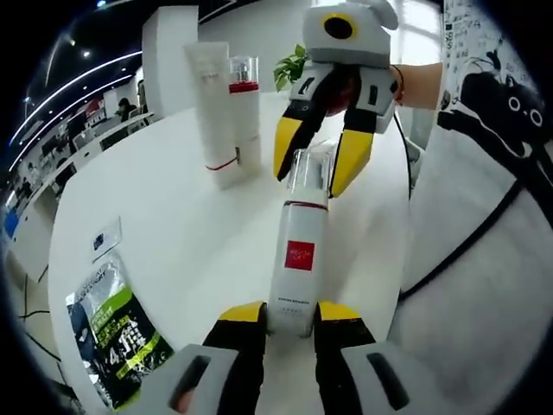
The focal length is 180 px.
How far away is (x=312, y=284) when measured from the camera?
94 millimetres

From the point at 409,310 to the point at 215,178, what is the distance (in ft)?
0.808

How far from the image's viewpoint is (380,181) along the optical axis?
255mm

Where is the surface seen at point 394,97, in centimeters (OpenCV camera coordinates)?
(8.7, -9.7, 10.1)

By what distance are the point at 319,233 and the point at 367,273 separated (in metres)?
0.078

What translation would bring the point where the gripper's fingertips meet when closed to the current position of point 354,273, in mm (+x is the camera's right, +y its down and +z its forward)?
(62, -4, 19)

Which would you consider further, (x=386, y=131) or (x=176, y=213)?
(x=386, y=131)

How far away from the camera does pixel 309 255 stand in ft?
0.321

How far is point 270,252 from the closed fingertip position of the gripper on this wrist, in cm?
4.2

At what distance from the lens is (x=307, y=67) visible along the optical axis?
0.430ft

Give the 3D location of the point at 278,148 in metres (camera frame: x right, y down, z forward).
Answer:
(-0.005, -0.052, 0.126)

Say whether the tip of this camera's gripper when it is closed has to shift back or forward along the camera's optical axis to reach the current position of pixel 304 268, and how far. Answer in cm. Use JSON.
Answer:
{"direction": "back", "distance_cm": 2.9}

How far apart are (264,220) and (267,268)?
56mm

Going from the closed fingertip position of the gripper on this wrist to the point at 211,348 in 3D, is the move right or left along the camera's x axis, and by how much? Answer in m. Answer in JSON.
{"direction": "left", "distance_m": 0.027}

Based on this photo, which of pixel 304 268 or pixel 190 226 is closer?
pixel 304 268

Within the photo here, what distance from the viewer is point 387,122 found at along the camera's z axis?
10.5 centimetres

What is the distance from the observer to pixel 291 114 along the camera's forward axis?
4.93 inches

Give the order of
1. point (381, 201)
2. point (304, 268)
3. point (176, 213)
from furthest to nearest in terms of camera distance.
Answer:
point (381, 201)
point (176, 213)
point (304, 268)

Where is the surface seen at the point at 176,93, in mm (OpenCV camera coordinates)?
(-1548, -1790, 1801)

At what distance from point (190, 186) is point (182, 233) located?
9.3cm

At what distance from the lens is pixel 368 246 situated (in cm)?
16.5

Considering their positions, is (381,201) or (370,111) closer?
(370,111)

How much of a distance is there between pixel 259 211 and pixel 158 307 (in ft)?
0.463

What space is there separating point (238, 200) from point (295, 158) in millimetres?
108

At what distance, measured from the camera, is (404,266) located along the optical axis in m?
0.146

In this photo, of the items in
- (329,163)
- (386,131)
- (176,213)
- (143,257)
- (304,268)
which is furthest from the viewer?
(386,131)

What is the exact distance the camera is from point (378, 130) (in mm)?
111
